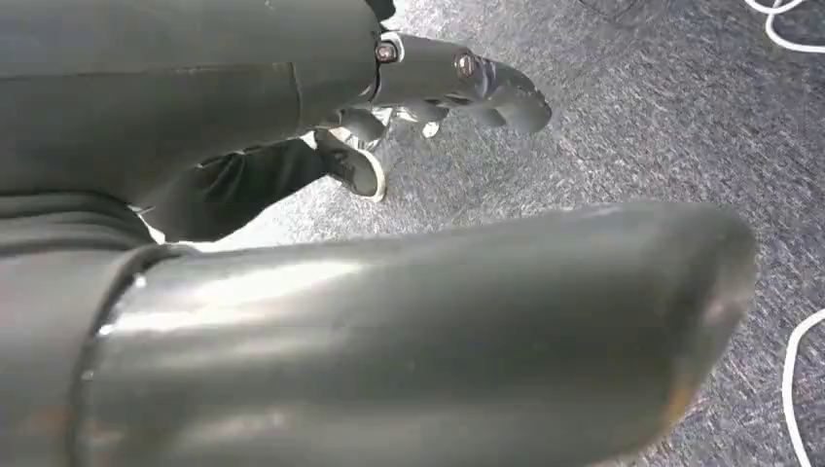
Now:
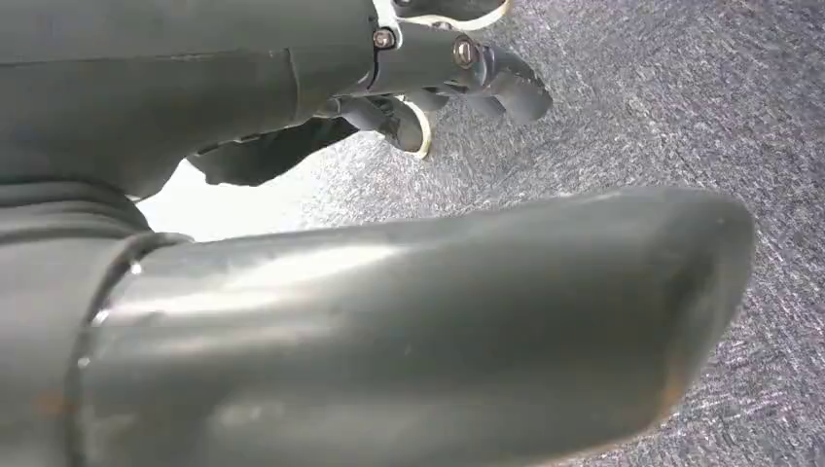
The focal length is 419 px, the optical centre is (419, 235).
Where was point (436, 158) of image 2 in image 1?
[392, 200]
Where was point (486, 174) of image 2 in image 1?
[439, 214]
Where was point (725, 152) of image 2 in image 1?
[641, 185]
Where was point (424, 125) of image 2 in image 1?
[378, 170]
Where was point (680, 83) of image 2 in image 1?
[599, 125]
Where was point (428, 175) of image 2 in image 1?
[386, 217]
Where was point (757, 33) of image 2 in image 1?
[656, 82]
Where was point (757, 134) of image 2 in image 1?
[664, 169]
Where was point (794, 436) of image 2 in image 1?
[719, 438]
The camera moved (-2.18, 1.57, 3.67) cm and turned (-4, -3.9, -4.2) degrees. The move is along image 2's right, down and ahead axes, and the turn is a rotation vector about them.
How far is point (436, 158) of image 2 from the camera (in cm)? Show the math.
In image 1: (392, 200)
Lens distortion: small
With the camera's turn undone = (392, 200) rotated by (4, 3.9, 4.2) degrees = (424, 170)
Disparity in x = 424 - 436 = -12 px
Pixels from centre = 424 - 419 = 5 px
Depth = (focal length * move right - pixels from centre * move ahead) / disparity = (419 * (-2.18) - 5 * 3.67) / (-12) = (-913.42 - 18.35) / (-12) = -931.77 / (-12) = 77.6 cm
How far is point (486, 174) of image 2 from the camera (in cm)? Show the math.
In image 1: (439, 214)
Lens distortion: small
With the camera's turn undone = (439, 214) rotated by (4, 3.9, 4.2) degrees = (470, 187)
Disparity in x = 470 - 486 = -16 px
Pixels from centre = 470 - 419 = 51 px
Depth = (focal length * move right - pixels from centre * move ahead) / disparity = (419 * (-2.18) - 51 * 3.67) / (-16) = (-913.42 - 187.17) / (-16) = -1100.59 / (-16) = 68.8 cm
